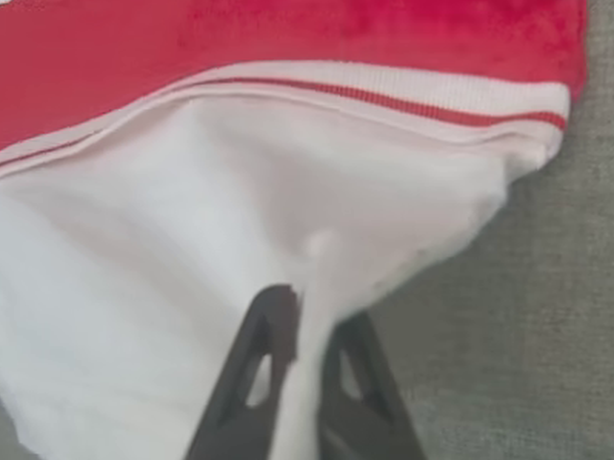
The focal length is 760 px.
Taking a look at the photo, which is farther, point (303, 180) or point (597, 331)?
point (597, 331)

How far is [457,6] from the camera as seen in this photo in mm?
175

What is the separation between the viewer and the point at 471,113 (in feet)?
0.542

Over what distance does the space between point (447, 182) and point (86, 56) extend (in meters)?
0.130

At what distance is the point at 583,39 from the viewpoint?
0.170 m

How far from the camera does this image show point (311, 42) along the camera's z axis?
0.623 ft

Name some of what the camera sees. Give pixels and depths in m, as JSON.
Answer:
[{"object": "sleeve", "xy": [168, 263], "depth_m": 0.143}]

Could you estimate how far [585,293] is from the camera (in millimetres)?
169

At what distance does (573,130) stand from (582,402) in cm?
6.1

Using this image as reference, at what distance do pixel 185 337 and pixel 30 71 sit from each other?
13.9cm

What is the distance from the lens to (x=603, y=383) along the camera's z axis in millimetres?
167

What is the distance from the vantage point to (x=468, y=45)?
173mm

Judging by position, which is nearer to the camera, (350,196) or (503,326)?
(350,196)

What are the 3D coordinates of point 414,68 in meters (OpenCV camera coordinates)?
(0.025, -0.037, 0.174)

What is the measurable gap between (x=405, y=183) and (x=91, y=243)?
0.063m

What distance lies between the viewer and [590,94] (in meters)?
0.169

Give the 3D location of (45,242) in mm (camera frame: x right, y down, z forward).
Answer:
(-54, 3, 155)

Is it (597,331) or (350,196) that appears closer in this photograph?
(350,196)
